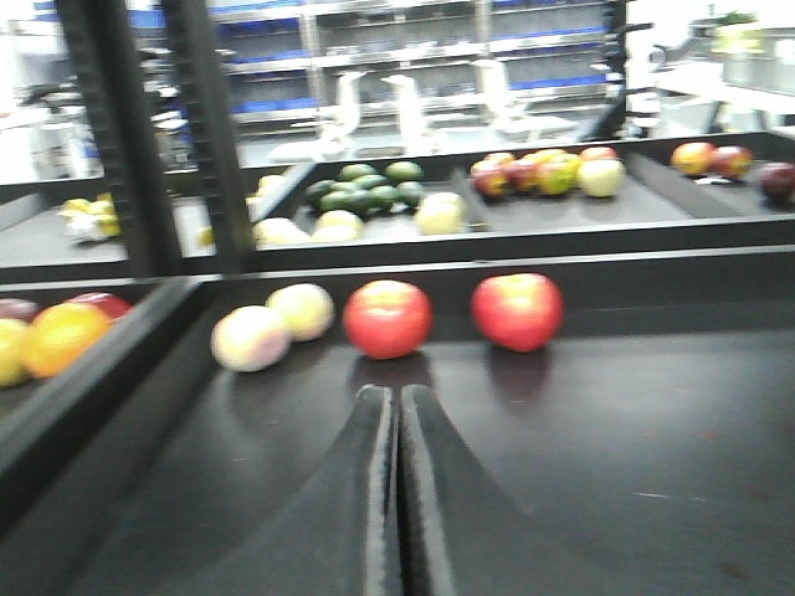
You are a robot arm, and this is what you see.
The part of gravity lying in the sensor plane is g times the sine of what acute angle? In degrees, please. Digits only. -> 67
